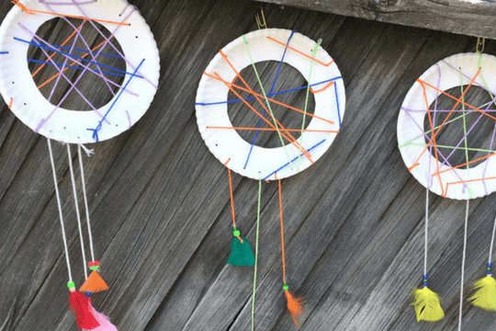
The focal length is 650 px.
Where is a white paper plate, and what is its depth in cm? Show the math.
Position in the image: (219, 111)
Endpoints: (219, 159), (321, 47)
Apparent size = sqrt((321 - 219)**2 + (159 - 47)**2) = 151 px
True size ~ 22.6 cm
Depth = focal length * true size / apparent size = 650 * 22.6 / 151 = 97.3 cm
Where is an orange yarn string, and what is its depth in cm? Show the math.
Position in the image: (268, 129)
Endpoints: (207, 127), (338, 131)
Apparent size = sqrt((338 - 207)**2 + (131 - 127)**2) = 131 px
True size ~ 19.9 cm
Depth = focal length * true size / apparent size = 650 * 19.9 / 131 = 98.7 cm
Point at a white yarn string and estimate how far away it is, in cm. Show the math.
Position in the image: (59, 208)
Endpoints: (48, 138), (70, 281)
Apparent size = sqrt((70 - 48)**2 + (281 - 138)**2) = 145 px
True size ~ 22.2 cm
Depth = focal length * true size / apparent size = 650 * 22.2 / 145 = 99.5 cm
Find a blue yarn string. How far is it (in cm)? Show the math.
Position in the image: (267, 95)
Endpoints: (196, 104), (341, 78)
Apparent size = sqrt((341 - 196)**2 + (104 - 78)**2) = 147 px
True size ~ 21.9 cm
Depth = focal length * true size / apparent size = 650 * 21.9 / 147 = 96.8 cm
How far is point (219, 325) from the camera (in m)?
1.05
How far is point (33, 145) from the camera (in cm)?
97.8
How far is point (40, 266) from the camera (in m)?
1.01
